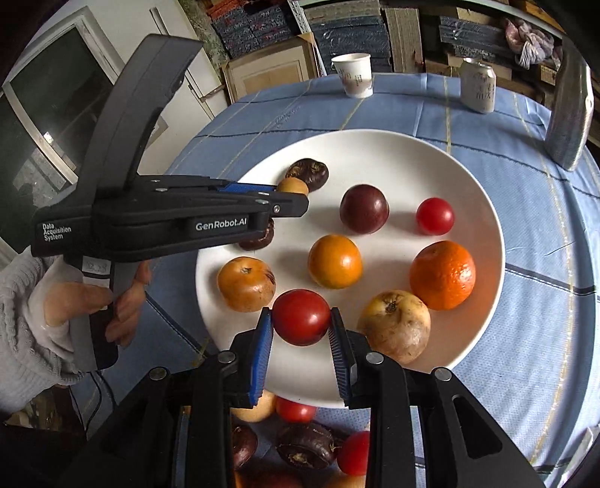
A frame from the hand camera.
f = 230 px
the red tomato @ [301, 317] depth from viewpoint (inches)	4.4
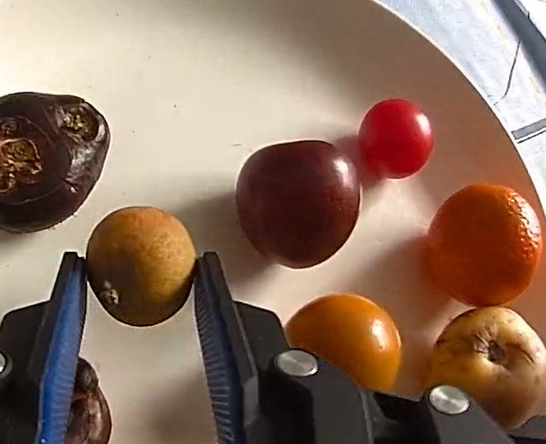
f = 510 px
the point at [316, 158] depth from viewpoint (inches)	5.8
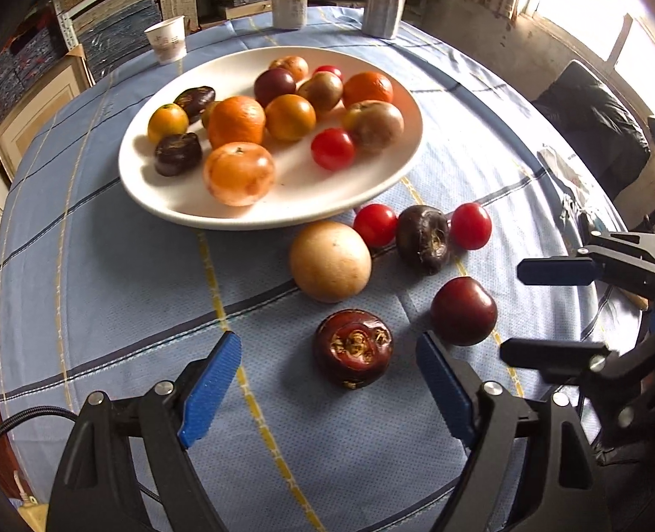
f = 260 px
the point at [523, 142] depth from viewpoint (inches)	8.8
